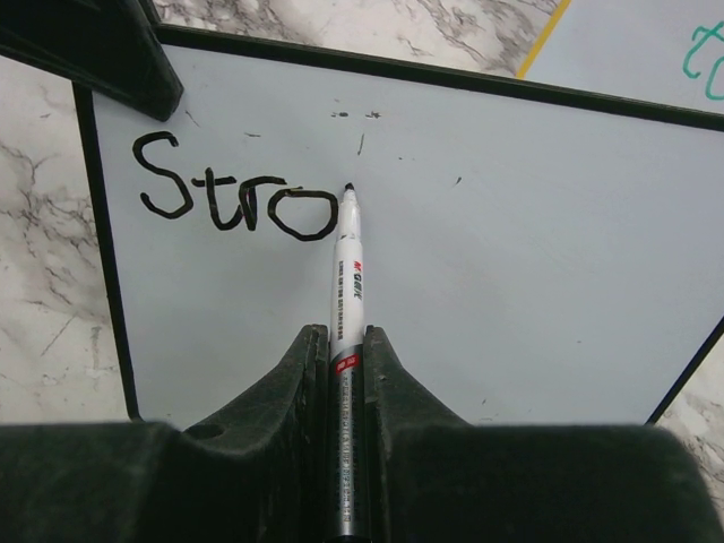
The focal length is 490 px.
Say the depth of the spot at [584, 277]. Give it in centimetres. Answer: 22.9 cm
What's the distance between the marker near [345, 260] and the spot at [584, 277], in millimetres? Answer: 133 mm
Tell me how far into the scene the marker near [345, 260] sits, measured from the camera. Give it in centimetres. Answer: 15.4 cm
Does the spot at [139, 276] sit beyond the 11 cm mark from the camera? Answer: yes
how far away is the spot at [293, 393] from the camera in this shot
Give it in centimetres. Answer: 9.0 cm
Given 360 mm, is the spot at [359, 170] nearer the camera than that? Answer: yes
